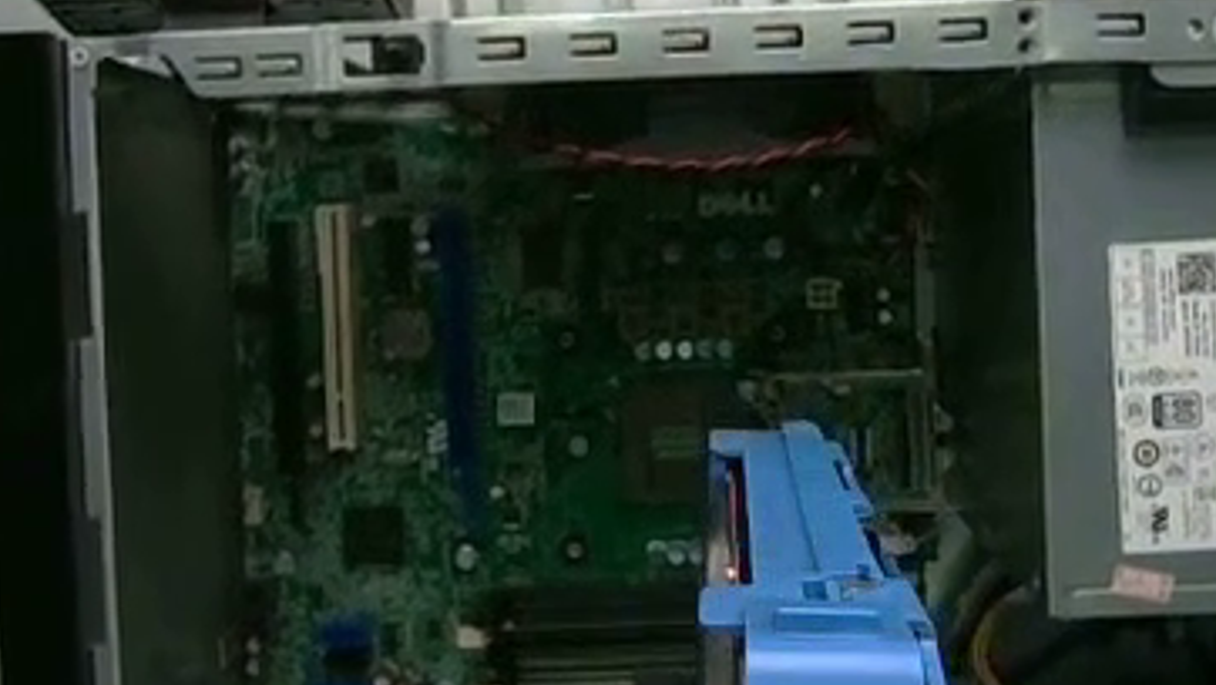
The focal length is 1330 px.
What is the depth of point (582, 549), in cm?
47.4
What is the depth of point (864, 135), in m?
0.46
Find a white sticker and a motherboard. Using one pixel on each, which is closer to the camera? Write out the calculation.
White sticker: pixel (1200, 310), depth: about 33.2 cm
Motherboard: pixel (505, 334), depth: about 47.3 cm
Depths: 33.2 < 47.3
Closer to the camera: white sticker
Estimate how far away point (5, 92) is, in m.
0.32
